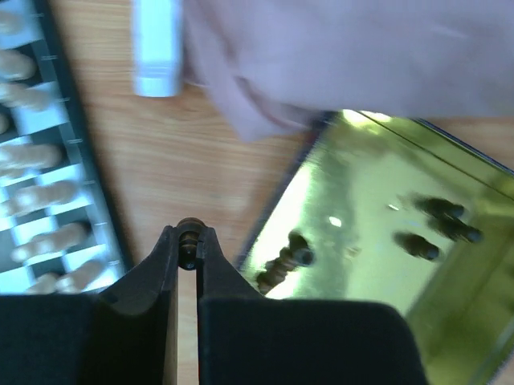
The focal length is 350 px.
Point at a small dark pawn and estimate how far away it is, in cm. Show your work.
Pixel: (416, 245)
Edge pixels: (395, 238), (439, 253)
Size in pixels = sqrt((439 - 395)^2 + (253 - 238)^2) = 46 px
True size ≈ 3.2 cm
Depth = focal length * true size / size in pixels = 350 * 3.2 / 46 = 24.3 cm
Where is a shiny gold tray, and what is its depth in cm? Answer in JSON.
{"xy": [385, 164], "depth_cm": 25.5}
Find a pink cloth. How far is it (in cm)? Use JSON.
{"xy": [291, 59], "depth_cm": 18.8}
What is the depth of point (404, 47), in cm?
14.5
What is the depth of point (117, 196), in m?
0.27
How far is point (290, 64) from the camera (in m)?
0.19
